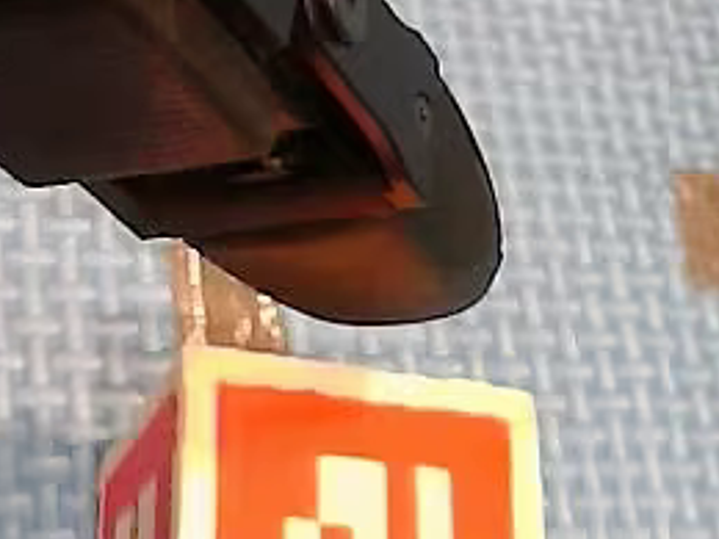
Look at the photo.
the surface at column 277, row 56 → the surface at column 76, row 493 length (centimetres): 8
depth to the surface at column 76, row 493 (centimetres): 19
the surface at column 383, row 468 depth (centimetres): 17
